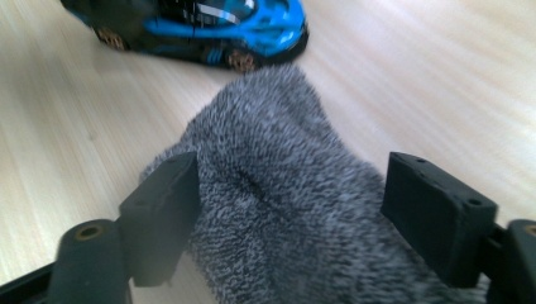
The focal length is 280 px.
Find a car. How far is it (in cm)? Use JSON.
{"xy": [243, 34], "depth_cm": 15.6}
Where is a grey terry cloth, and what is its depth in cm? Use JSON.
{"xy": [296, 243], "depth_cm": 8.0}
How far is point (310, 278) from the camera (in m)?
0.08
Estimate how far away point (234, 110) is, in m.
0.10
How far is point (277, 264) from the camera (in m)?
0.08
